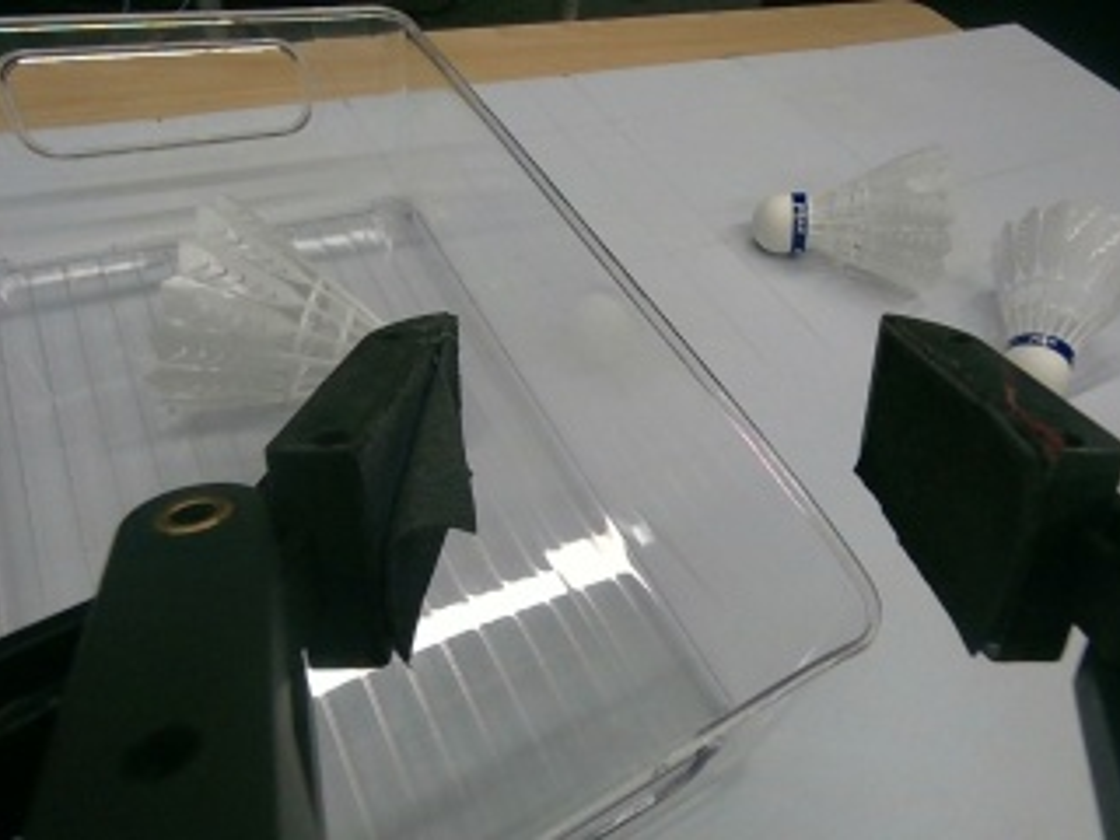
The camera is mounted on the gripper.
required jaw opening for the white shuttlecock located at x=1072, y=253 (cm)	6
